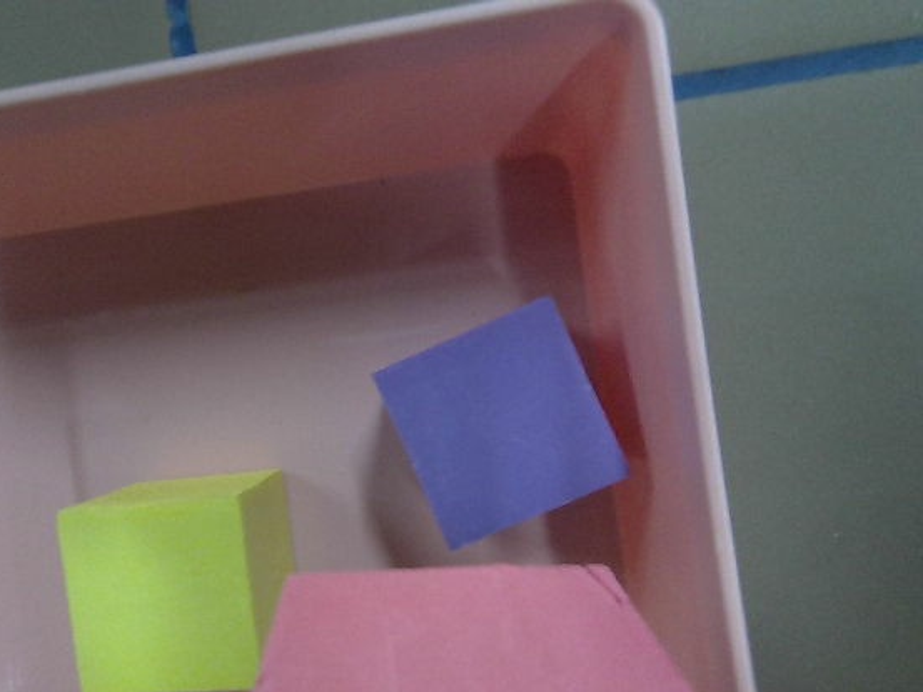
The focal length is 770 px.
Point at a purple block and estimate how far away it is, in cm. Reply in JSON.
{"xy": [506, 432], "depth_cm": 23.8}
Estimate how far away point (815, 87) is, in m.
0.287
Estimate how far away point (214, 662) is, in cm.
24.6
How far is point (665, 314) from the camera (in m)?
0.207
